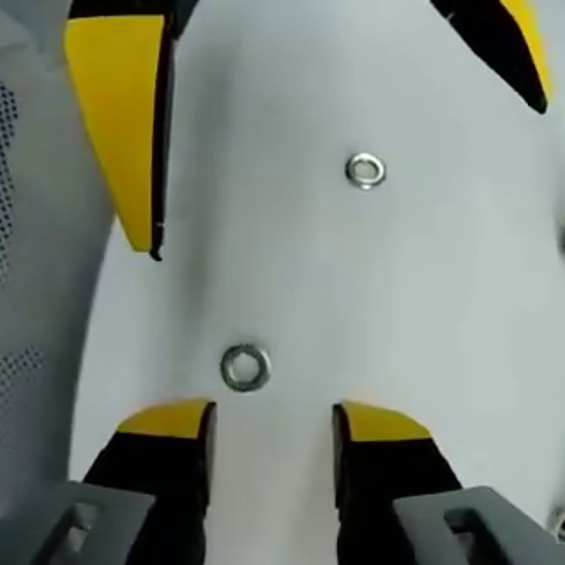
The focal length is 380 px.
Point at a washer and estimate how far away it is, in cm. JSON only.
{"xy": [246, 368], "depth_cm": 13.6}
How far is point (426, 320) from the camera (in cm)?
13.4
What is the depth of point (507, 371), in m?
0.12
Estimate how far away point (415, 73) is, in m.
0.19
